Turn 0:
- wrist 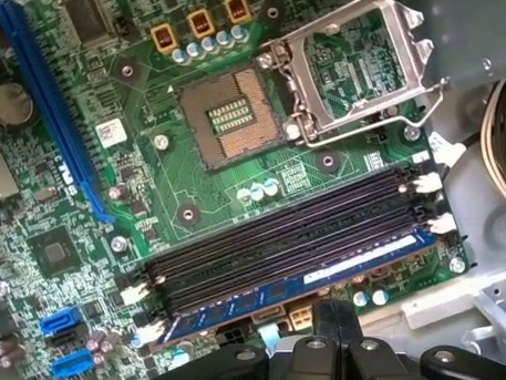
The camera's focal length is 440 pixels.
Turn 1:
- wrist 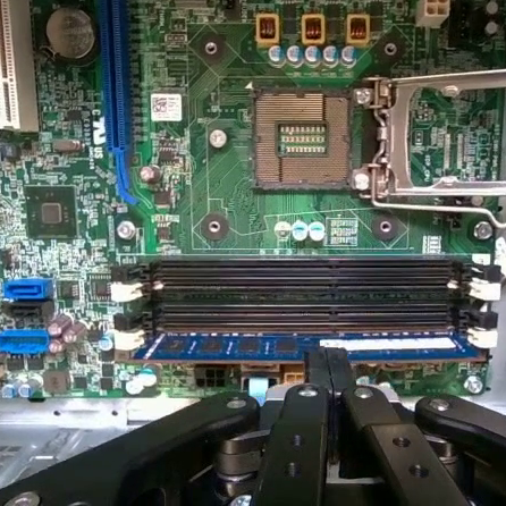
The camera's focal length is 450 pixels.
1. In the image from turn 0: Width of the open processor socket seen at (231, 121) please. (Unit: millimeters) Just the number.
39
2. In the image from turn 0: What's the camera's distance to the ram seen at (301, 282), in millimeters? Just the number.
201
